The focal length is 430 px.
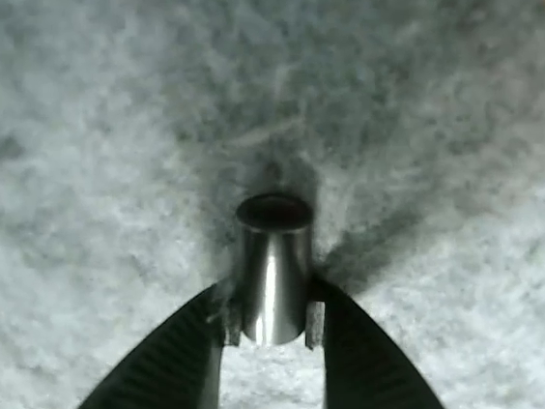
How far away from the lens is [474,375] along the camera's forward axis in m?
0.121

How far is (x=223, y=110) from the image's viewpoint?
96 millimetres

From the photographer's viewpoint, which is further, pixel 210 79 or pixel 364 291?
pixel 364 291

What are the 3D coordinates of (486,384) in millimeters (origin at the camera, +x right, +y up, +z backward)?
(61, -51, -122)

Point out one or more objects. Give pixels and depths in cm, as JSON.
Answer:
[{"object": "shiny metal sleeve", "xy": [274, 268], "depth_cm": 9.4}]

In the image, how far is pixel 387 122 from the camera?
3.62 inches

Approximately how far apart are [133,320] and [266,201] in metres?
0.059

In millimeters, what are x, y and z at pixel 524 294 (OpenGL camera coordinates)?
(63, -22, -106)

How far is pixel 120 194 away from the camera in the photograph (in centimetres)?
11.0

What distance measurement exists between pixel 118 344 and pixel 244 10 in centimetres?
10.2

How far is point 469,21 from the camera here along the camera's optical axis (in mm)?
81

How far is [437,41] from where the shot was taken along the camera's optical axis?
0.274 feet

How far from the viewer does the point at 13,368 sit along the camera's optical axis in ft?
0.473

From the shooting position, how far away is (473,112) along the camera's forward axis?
0.290 ft

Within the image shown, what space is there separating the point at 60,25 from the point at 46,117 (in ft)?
0.070

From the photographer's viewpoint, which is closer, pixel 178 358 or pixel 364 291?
pixel 178 358
